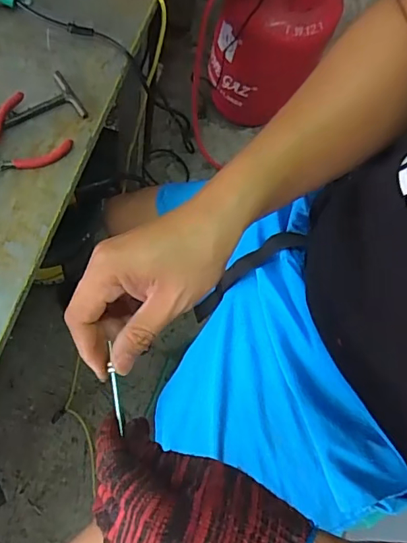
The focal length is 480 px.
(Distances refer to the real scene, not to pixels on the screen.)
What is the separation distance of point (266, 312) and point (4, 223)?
0.326 m

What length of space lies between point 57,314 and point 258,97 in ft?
2.764

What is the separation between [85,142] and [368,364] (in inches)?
16.99

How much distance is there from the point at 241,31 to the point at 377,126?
3.391 ft

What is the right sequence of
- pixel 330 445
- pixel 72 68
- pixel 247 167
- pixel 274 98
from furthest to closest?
pixel 274 98 > pixel 72 68 > pixel 330 445 > pixel 247 167

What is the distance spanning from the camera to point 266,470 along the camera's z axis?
46.1 centimetres

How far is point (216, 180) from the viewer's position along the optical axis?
0.346 metres

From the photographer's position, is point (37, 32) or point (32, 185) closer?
point (32, 185)

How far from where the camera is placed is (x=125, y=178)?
1.040 m

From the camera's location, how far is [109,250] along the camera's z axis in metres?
0.312

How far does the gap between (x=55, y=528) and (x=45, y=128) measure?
0.962 meters

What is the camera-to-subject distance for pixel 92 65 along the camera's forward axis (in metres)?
0.658

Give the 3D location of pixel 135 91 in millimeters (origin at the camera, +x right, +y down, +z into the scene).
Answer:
(-131, -331, 894)

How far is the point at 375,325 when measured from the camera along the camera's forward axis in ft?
1.216

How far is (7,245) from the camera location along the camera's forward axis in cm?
55.5

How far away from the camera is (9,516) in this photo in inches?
43.63

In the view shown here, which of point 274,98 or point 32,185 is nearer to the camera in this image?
point 32,185

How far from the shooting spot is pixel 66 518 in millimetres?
1126

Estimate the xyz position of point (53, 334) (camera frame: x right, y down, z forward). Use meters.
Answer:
(-0.412, 0.171, 1.264)

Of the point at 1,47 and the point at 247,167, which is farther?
the point at 1,47

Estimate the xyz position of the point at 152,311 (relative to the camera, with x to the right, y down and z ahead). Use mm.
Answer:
(-36, 27, 322)

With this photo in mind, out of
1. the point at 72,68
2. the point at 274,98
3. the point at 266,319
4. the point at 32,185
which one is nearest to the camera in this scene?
the point at 266,319

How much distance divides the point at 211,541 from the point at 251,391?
23.4 cm
